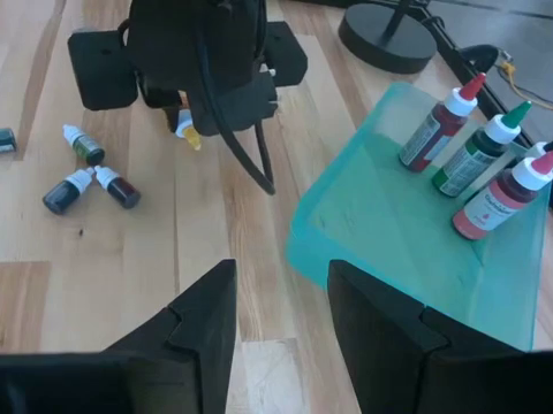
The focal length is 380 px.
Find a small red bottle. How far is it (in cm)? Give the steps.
Position in the image: (445, 121)
Opposite edges: (406, 164), (485, 75)
Apparent span = sqrt((485 - 406)^2 + (164 - 75)^2) = 119 px
Real span: about 11.6 cm
Distance = focal length * real span / apparent span = 380 * 11.6 / 119 = 37.0 cm
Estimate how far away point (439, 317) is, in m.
0.07
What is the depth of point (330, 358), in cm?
28.6
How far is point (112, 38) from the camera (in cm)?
27.1
